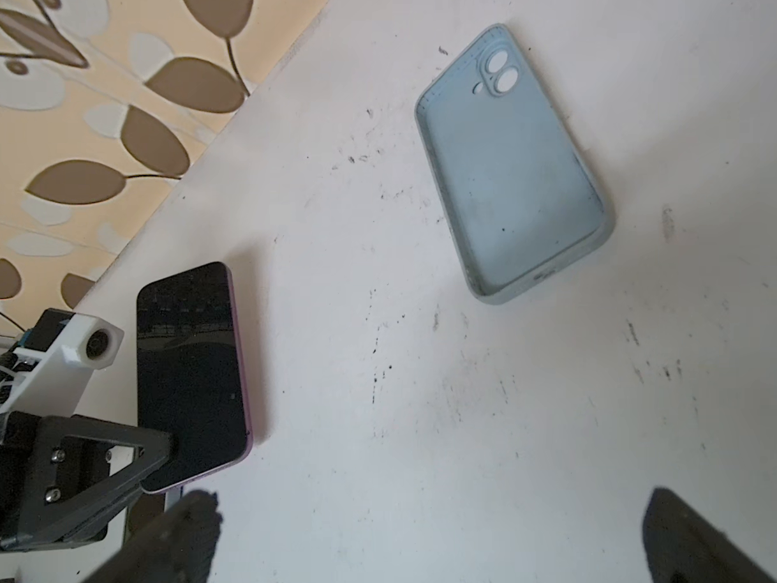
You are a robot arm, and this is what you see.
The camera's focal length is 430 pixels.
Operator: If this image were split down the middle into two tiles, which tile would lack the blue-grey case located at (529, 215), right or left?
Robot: left
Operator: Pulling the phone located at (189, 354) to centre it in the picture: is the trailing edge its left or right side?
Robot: left
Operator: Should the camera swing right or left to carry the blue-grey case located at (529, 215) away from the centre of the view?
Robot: left
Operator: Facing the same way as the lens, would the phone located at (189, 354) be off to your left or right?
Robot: left
